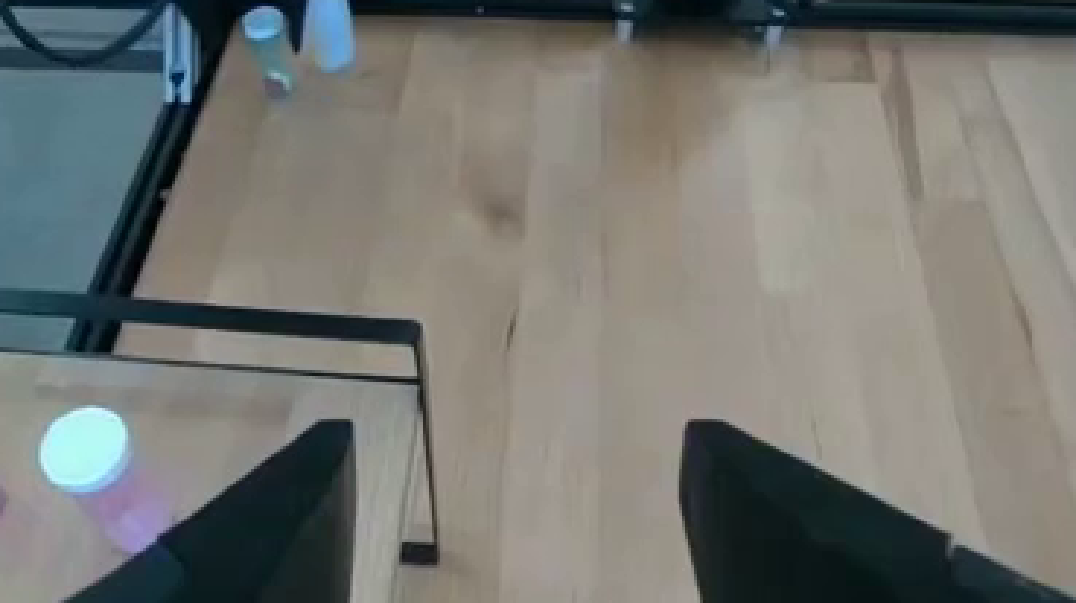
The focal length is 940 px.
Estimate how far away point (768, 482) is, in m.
0.09
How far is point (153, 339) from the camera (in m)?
0.45
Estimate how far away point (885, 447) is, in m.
0.49
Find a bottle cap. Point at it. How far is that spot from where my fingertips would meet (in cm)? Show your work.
Where the fingertips would meet: at (513, 466), depth ≈ 10.9 cm
Bottle cap: at (86, 452), depth ≈ 28.3 cm
Forward = object depth - fingertip depth = 28.3 - 10.9 = 17.4 cm
Right of the fingertips ≈ -11.2 cm
Down from the fingertips ≈ 2.6 cm
Total distance = sqrt(forward^2 + right^2 + down^2) = sqrt(17.4^2 + (-11.2)^2 + 2.6^2) = 20.9 cm
